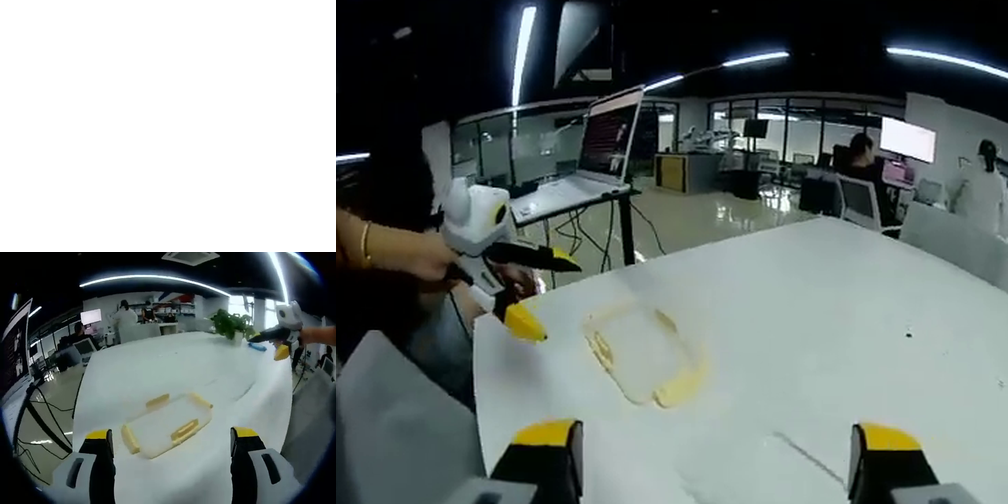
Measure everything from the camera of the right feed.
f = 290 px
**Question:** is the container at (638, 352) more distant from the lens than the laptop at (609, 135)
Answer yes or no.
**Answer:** no

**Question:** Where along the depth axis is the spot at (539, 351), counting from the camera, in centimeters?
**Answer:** approximately 36.4 centimeters

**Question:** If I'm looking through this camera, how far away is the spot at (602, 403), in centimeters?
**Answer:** approximately 28.3 centimeters

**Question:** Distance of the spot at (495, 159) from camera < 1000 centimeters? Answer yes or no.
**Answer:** yes

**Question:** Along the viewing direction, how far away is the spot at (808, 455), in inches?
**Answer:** approximately 7.9 inches

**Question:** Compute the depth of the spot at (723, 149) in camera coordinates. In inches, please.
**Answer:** approximately 202.6 inches

